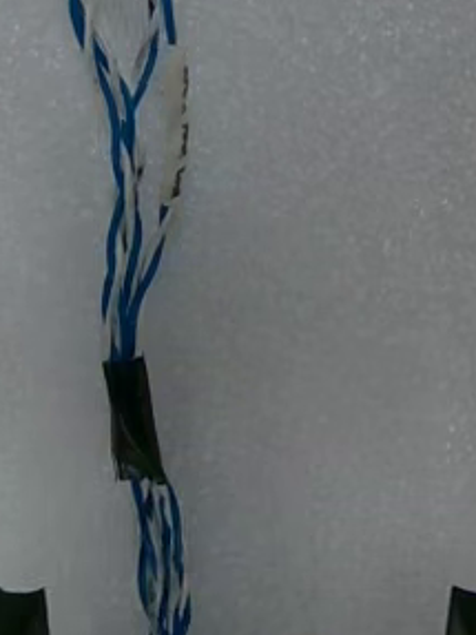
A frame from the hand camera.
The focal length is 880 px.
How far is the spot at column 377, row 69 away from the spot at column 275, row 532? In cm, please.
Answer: ~6.9 centimeters.
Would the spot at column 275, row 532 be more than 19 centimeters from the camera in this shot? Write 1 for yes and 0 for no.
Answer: 0
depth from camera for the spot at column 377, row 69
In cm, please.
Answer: ~11.3 centimeters.
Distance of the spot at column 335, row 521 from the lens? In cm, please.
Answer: ~13.4 centimeters.
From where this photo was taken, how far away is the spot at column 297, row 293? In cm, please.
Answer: ~12.3 centimeters.
